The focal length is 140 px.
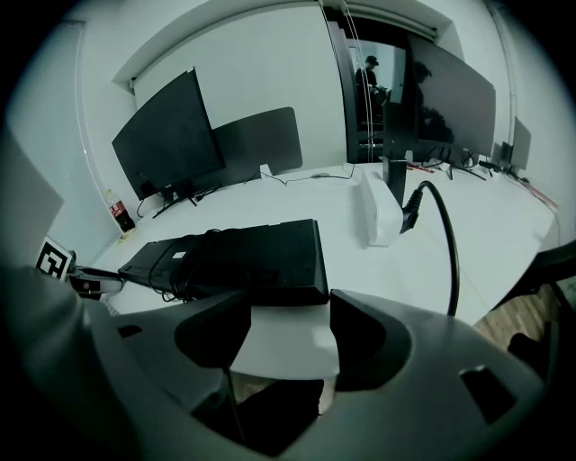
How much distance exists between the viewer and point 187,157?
402 mm

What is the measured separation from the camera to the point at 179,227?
0.34 meters

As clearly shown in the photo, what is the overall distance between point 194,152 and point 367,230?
567 millimetres

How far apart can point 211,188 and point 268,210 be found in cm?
47.6

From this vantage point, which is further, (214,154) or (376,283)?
(214,154)

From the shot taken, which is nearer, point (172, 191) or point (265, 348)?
point (265, 348)

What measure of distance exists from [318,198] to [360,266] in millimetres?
200

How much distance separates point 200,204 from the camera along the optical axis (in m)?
0.47

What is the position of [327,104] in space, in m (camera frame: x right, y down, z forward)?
(0.183, -0.607, 0.532)

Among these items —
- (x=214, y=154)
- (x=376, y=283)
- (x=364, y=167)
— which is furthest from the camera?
(x=364, y=167)

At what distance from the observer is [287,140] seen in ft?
1.55

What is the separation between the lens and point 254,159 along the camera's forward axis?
51.8 centimetres

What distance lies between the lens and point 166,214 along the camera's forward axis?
48.2 cm

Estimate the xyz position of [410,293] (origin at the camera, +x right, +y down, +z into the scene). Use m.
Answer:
(0.126, 0.069, 0.108)

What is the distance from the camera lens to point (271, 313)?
0.432 ft

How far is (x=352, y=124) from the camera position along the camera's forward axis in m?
0.62

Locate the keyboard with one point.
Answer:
(243,257)

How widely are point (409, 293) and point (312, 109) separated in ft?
2.58
